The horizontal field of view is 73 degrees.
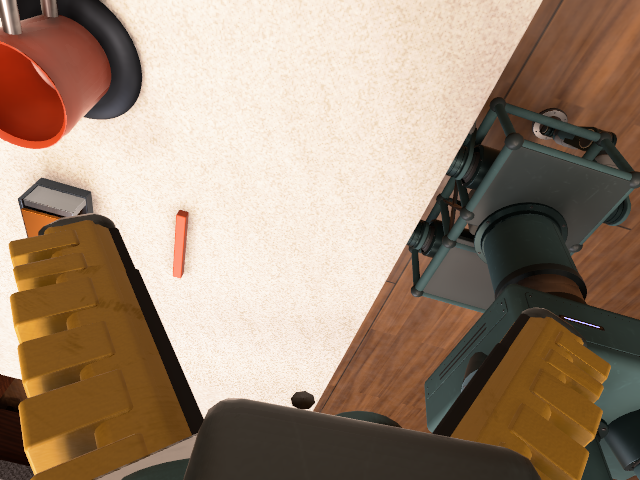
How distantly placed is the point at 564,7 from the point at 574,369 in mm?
1315

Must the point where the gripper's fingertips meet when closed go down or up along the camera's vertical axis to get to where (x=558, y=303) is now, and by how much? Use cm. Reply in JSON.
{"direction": "down", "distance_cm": 7.1}

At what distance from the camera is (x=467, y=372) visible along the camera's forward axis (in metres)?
0.64

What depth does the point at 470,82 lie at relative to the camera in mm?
513

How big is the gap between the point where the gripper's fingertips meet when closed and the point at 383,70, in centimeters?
45.1

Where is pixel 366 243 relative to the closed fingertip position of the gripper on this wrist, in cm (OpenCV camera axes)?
(7.6, -1.2, 56.7)

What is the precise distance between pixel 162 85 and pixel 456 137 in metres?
0.39

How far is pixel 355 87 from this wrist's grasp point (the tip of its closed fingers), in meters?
0.46

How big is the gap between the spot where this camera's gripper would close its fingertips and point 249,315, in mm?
751

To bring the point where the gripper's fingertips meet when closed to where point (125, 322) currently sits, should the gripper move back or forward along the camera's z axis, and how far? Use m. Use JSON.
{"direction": "back", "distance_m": 0.041}

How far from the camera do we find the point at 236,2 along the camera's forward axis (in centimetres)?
48.6

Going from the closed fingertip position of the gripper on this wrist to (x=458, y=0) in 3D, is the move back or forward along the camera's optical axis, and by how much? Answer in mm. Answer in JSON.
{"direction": "forward", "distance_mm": 330}

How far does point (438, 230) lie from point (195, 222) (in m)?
0.64

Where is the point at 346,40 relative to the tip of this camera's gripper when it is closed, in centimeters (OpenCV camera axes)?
(3.1, -24.8, 37.0)

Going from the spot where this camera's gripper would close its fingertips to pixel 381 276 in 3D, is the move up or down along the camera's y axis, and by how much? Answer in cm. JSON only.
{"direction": "down", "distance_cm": 4.5}

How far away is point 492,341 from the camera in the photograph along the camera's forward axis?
616 mm

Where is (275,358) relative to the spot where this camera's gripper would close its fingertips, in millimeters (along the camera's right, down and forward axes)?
(-96, 240, 814)

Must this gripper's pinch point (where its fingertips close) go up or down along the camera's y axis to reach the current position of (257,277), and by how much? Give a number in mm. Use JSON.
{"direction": "down", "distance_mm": 50}

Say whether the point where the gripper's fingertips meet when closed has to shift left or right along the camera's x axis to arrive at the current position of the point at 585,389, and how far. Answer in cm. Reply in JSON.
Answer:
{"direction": "right", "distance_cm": 6.3}

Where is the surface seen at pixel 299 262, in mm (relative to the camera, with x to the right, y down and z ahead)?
(-35, 39, 742)
